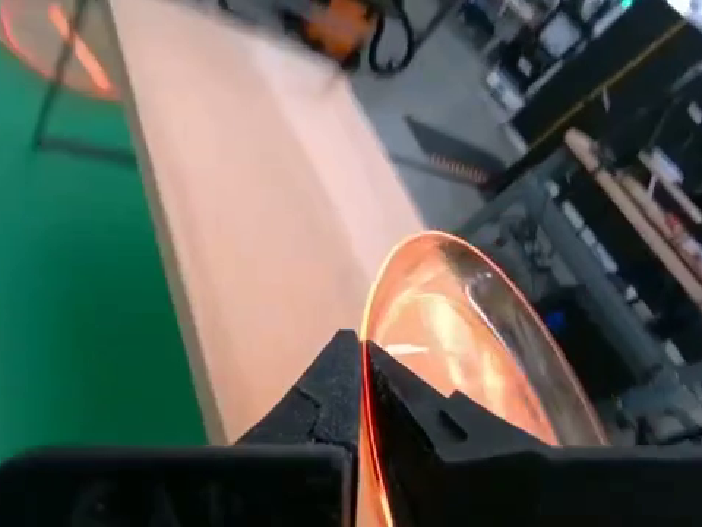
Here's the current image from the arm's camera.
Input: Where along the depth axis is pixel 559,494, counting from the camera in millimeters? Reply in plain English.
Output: That's 37 millimetres.
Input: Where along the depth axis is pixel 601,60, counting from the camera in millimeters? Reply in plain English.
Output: That's 3472 millimetres.
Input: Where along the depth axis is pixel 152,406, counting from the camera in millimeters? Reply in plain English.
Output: That's 278 millimetres.
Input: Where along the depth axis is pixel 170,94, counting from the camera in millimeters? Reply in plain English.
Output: That's 216 millimetres.
